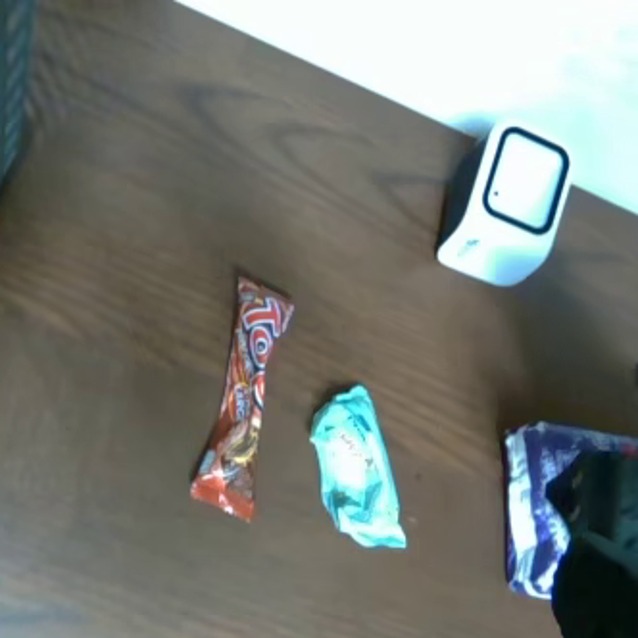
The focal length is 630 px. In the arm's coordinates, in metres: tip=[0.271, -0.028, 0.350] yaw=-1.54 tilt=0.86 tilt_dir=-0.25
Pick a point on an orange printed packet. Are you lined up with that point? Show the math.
Orange printed packet: pixel (221, 487)
Going straight down, the gripper lands at: (84, 573)
Offset right in the picture ≈ 0.087 m
Offset up in the picture ≈ 0.059 m
Picture right, in the arm's axes = (cos(yaw), sin(yaw)) = (cos(-1.54), sin(-1.54)) = (0.031, -1.000)
Picture up, in the arm's axes = (-sin(yaw), cos(yaw)) = (1.000, 0.031)
Move = offset right × picture right + offset up × picture up = 0.087 × (0.031, -1.000) + 0.059 × (1.000, 0.031) = (0.062, -0.085) m
Goal = tip + move = (0.271, -0.028) + (0.062, -0.085) = (0.333, -0.113) m
Distance to move = √(0.062² + (-0.085)²) = 0.105 m
Lined up (within 0.02 m)? 0.105 ≥ 0.02, so no
